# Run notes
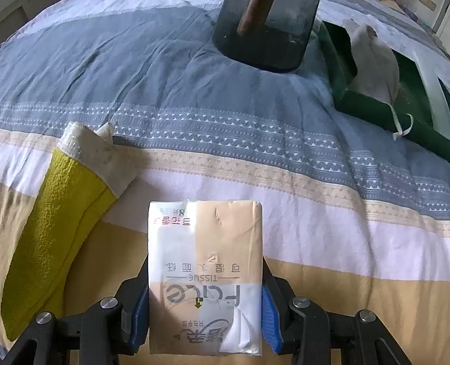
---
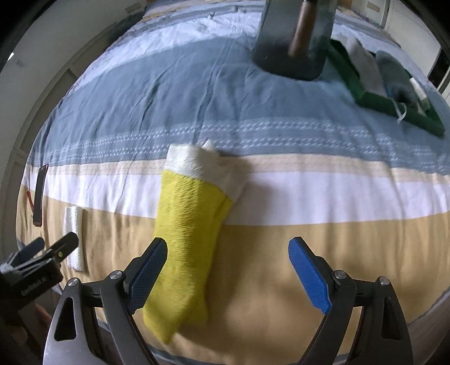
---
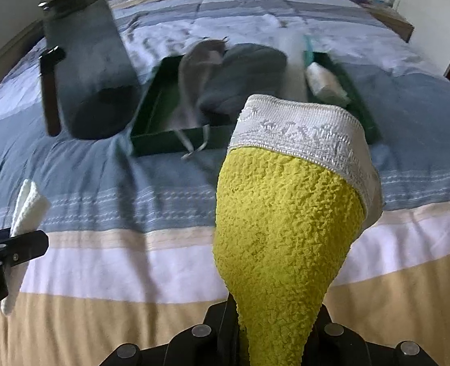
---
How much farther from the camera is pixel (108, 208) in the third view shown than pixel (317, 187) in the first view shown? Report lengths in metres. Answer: 0.079
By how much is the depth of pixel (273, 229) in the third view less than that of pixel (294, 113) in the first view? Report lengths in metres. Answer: 0.165
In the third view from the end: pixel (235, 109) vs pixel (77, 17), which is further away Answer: pixel (77, 17)
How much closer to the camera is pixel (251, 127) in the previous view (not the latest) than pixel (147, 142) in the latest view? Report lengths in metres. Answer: 0.101
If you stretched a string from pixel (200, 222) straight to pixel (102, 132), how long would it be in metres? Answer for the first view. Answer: 0.136
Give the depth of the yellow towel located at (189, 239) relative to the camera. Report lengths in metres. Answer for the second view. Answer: 0.130
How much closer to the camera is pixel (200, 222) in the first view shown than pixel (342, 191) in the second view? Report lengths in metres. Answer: 0.068
